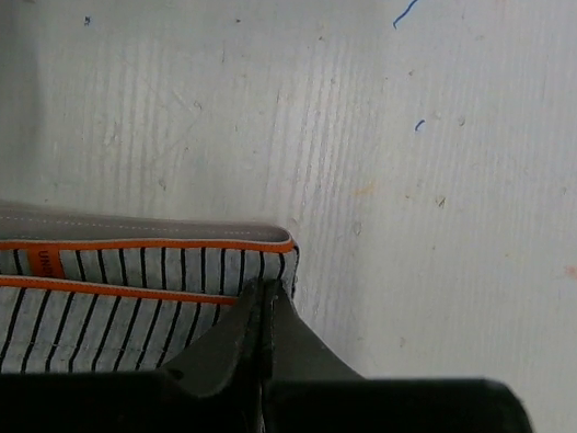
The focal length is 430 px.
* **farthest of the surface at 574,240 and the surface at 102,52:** the surface at 574,240
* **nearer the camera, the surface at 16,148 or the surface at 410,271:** the surface at 16,148
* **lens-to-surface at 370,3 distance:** 153 millimetres
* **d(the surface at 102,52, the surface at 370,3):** 94 millimetres
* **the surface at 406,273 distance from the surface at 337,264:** 29 millimetres
